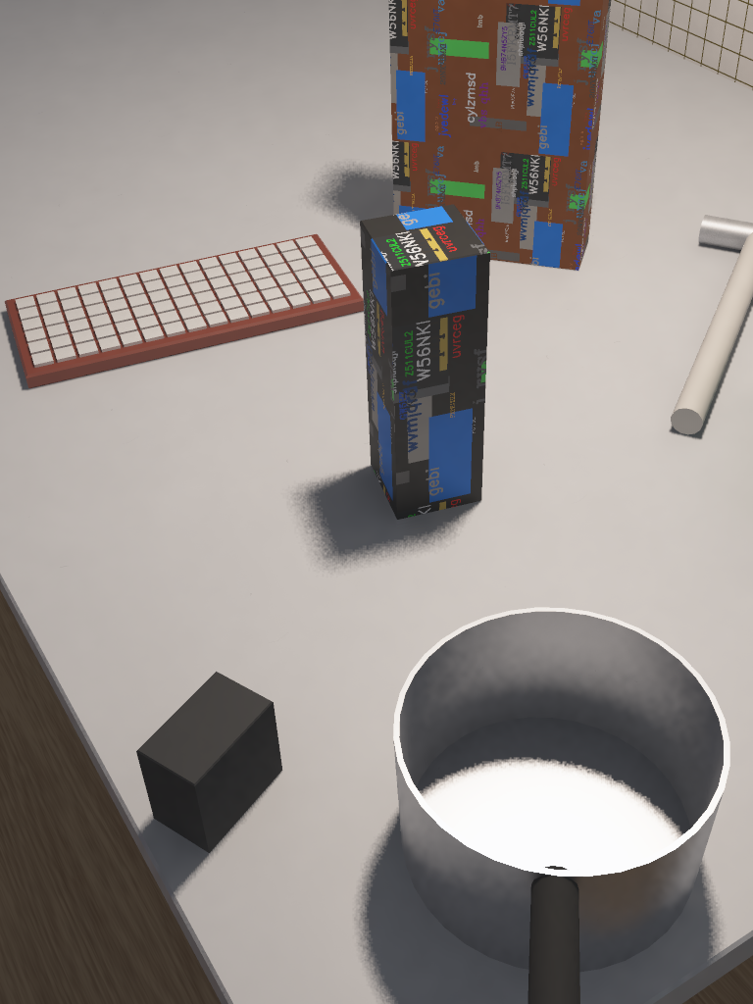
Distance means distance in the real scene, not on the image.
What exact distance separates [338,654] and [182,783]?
0.171m

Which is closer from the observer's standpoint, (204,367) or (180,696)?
(180,696)

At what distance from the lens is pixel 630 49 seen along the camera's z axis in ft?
5.020

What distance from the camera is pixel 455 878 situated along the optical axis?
59.9 centimetres

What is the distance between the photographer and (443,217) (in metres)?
0.793

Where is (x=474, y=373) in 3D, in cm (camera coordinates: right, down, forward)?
(6.6, -8.7, 81.7)

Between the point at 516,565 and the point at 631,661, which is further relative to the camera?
the point at 516,565

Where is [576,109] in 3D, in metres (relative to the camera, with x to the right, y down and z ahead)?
(0.170, -0.335, 1.035)

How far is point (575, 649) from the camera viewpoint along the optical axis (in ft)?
2.290

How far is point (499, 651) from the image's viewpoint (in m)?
0.697

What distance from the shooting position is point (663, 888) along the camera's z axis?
0.589 metres

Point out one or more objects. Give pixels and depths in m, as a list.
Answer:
- box (211, 761): 0.649 m
- keyboard (177, 309): 1.081 m

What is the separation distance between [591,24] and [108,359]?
485 millimetres

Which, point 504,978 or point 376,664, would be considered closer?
point 504,978

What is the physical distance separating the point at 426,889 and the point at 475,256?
0.378 m

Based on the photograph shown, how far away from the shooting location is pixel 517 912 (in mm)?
588

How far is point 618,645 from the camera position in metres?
0.682

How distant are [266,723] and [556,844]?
17.5 cm
